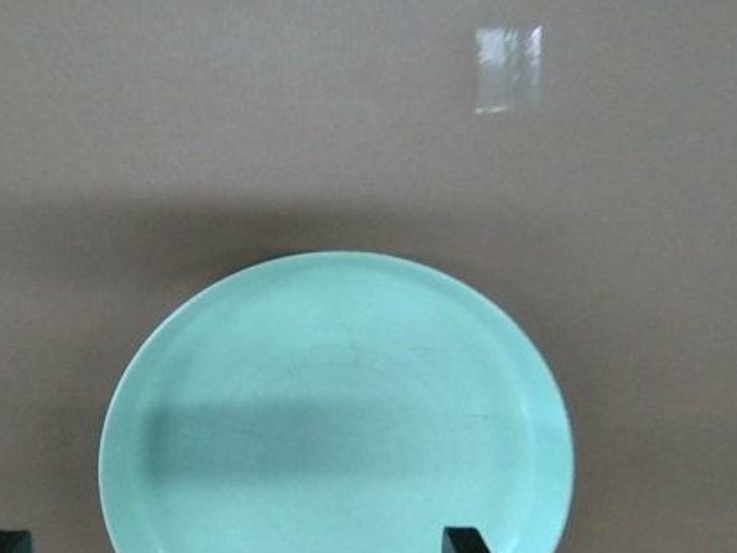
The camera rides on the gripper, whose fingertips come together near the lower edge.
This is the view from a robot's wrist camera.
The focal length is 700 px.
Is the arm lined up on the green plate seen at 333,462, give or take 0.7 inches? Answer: No.
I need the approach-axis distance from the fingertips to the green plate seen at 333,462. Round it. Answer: 5 inches.
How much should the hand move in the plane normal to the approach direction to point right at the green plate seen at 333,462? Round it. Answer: 1 inch to the right, 1 inch down.
